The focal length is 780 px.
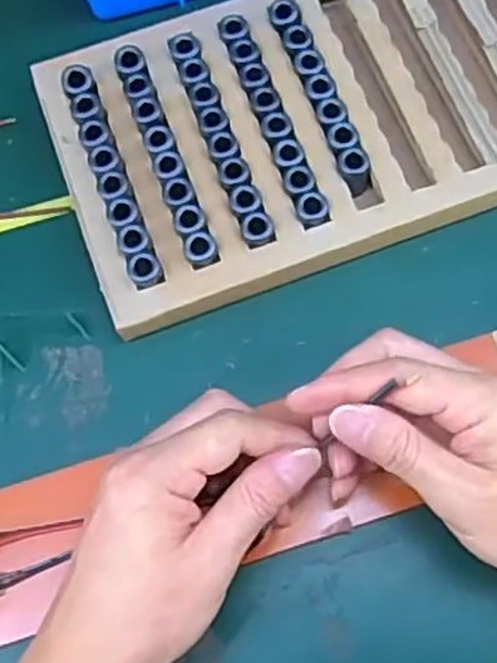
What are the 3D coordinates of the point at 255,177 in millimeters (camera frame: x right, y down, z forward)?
(4, -84, 422)

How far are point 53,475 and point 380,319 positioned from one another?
18.7cm

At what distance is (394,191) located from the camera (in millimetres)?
415

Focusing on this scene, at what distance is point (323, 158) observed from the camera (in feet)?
1.382

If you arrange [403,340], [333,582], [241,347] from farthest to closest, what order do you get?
[241,347] > [333,582] > [403,340]

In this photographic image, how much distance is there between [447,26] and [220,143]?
0.165m

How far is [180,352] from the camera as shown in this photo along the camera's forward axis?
1.388ft

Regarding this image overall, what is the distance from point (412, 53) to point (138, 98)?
0.546 ft

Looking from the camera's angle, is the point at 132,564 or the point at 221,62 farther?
the point at 221,62

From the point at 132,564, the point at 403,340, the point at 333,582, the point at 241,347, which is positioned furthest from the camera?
the point at 241,347

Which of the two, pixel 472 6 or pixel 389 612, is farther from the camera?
pixel 472 6

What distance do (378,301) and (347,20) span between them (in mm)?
184

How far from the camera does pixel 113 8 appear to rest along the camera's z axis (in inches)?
18.99

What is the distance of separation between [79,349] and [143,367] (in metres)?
0.037

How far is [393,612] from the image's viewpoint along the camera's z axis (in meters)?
0.374

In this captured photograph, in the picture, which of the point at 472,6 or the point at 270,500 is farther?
the point at 472,6

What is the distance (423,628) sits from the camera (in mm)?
371

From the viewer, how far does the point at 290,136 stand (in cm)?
42.5

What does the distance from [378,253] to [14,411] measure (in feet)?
0.689

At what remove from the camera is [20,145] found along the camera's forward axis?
1.543 feet

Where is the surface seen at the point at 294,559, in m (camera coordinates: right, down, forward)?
(0.023, 0.112, 0.388)

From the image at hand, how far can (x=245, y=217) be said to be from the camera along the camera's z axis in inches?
16.25

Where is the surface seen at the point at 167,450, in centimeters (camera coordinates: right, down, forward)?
(-3.3, 4.9, 32.8)
